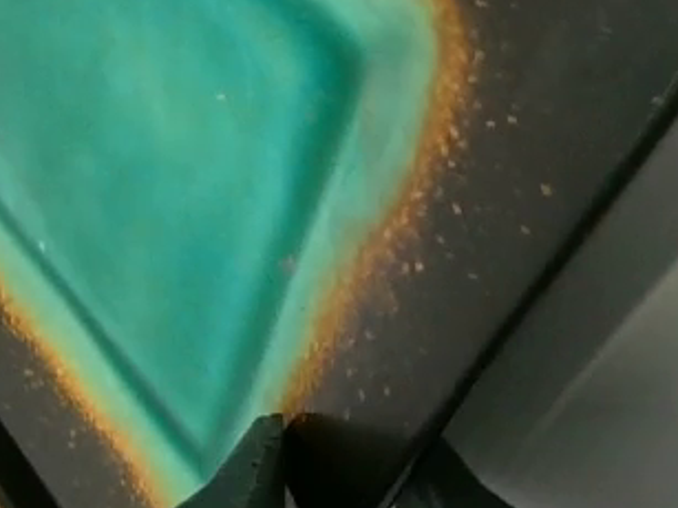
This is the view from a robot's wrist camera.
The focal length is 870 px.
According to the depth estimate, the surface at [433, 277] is 12 cm from the camera.
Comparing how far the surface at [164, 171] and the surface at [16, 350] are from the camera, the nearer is the surface at [164, 171].
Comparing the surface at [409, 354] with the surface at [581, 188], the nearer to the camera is the surface at [581, 188].
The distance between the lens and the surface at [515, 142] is 10 cm.
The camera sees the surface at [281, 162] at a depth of 14 cm.
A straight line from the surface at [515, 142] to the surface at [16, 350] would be 18 cm long.
